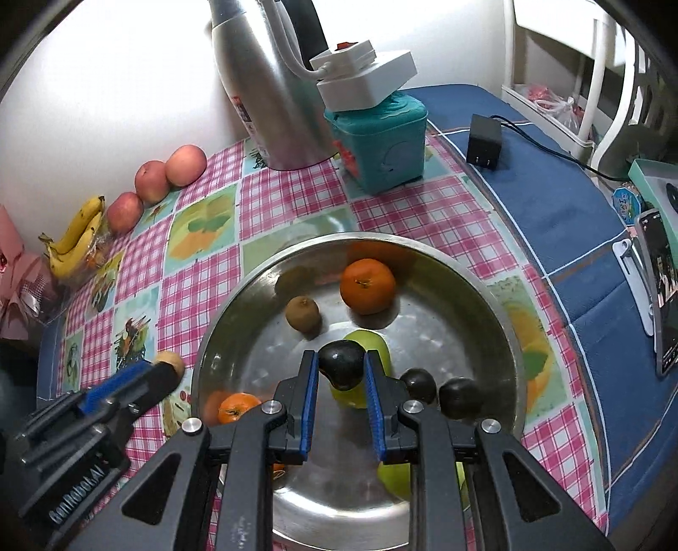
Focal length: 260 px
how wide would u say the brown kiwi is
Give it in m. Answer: 0.025
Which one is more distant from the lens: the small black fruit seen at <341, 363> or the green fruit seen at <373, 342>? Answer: green fruit
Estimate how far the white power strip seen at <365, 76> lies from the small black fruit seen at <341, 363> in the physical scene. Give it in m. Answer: 0.195
